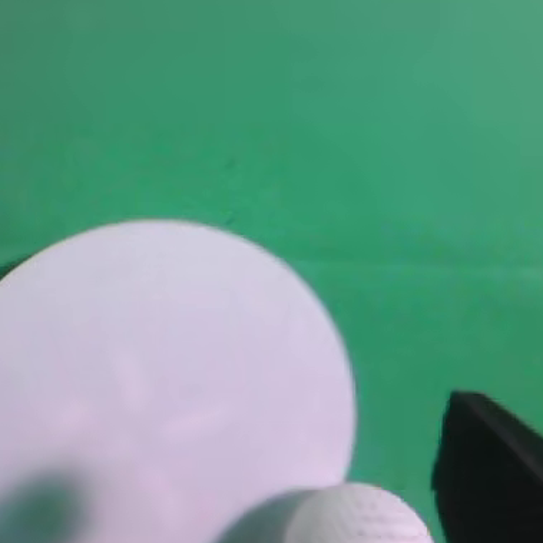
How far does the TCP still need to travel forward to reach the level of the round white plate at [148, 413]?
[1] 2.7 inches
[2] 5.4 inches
[1]
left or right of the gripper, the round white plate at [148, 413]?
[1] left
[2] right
[1]
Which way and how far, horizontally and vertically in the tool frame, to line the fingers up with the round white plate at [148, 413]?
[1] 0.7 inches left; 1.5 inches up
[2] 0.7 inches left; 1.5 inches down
[2]
